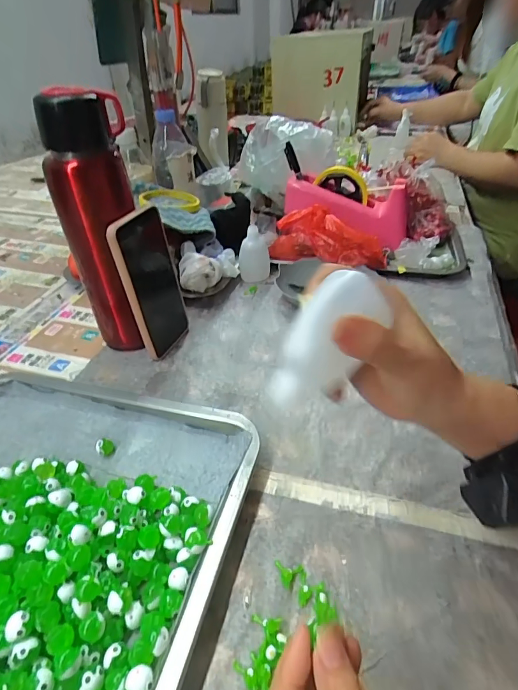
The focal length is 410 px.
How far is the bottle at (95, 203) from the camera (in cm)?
44.6
